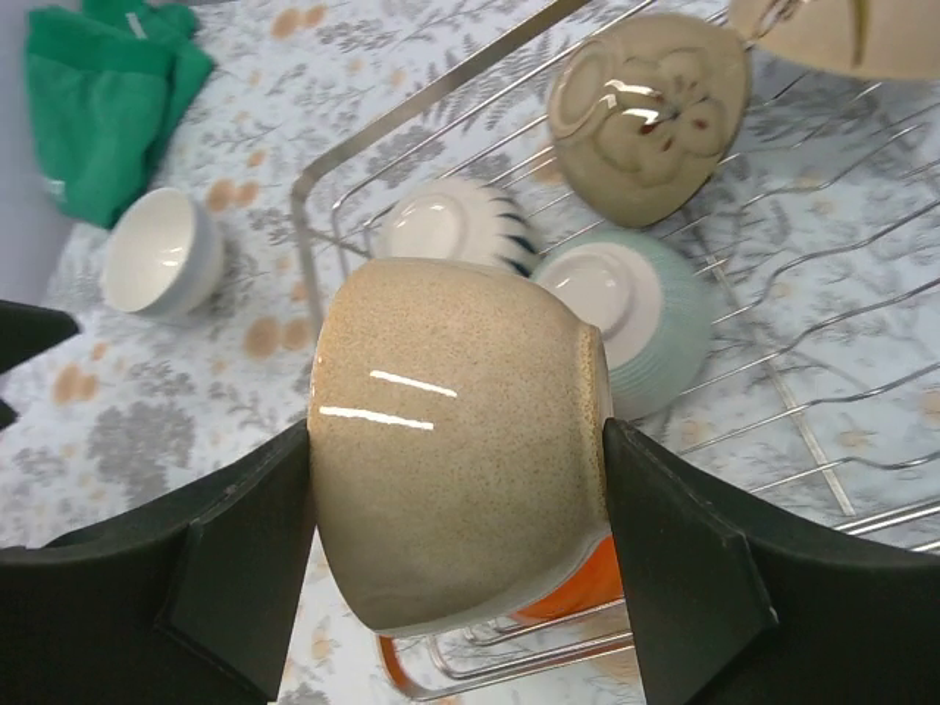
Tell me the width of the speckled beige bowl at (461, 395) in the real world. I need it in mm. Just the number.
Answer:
69
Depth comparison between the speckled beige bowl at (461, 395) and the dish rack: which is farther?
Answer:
dish rack
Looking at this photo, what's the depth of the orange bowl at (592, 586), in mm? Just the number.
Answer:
275
